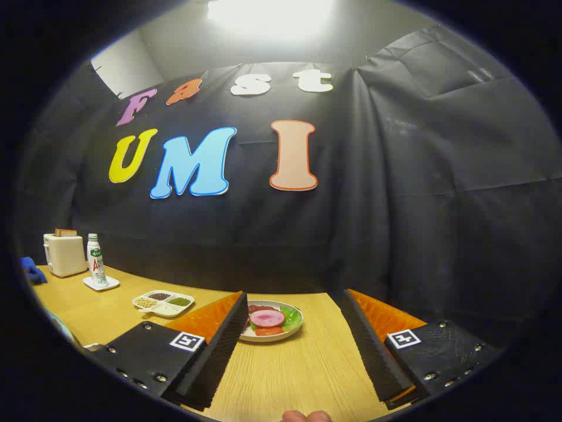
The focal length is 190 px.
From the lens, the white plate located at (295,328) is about 0.29 m away.
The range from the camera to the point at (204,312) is 0.10 m.
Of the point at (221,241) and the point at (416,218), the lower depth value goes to the point at (416,218).
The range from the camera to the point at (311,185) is 0.64 m.
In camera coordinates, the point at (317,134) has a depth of 0.68 m.
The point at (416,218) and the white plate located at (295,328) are 0.50 m apart.
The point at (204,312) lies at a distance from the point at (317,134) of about 0.74 m.
